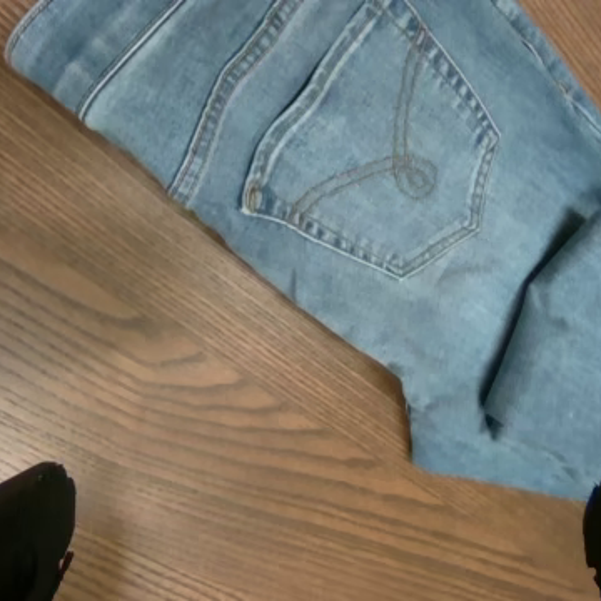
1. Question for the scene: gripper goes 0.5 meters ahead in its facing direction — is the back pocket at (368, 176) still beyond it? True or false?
false
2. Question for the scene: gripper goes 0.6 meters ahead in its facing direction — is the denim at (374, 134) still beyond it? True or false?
false
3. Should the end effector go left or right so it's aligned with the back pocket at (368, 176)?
right
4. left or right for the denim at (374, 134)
right
